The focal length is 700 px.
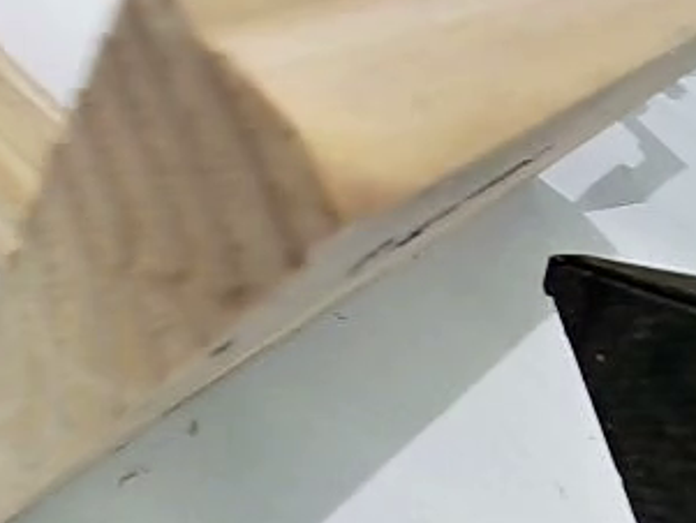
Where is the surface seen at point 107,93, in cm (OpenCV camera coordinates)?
(-2.4, -1.7, 6.7)

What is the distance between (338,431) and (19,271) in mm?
113

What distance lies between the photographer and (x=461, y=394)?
214mm

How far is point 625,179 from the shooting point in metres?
0.325

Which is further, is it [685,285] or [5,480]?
[5,480]

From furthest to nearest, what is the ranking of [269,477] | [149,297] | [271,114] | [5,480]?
[269,477] → [5,480] → [149,297] → [271,114]

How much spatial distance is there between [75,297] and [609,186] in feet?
0.905

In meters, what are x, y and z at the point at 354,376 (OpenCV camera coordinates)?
(0.002, 0.033, 0.200)

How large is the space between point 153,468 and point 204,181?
11.5 cm

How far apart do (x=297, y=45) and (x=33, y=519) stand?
0.403 ft

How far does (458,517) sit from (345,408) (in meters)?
0.040

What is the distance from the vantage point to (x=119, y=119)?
0.067 m

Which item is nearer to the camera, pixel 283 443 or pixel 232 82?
pixel 232 82

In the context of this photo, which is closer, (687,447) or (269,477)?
(687,447)

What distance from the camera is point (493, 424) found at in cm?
21.3

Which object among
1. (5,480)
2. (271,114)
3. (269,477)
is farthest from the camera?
(269,477)

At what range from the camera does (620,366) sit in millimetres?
87

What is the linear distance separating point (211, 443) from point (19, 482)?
58mm

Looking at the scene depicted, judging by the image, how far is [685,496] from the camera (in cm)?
7.7

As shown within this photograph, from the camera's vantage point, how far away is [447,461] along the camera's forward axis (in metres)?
0.198

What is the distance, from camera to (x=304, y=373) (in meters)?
0.193

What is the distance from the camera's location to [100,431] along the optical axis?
0.306 ft

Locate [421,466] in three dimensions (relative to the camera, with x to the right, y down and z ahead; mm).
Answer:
(20, 55, 193)
